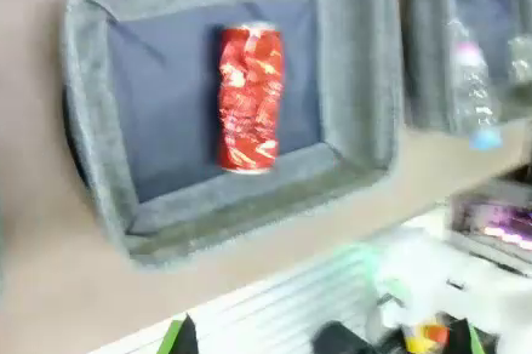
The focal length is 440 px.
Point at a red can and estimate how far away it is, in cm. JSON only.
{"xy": [251, 97], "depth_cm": 35.6}
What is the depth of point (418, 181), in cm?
59.2
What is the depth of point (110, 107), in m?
0.324
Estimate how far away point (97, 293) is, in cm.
37.9
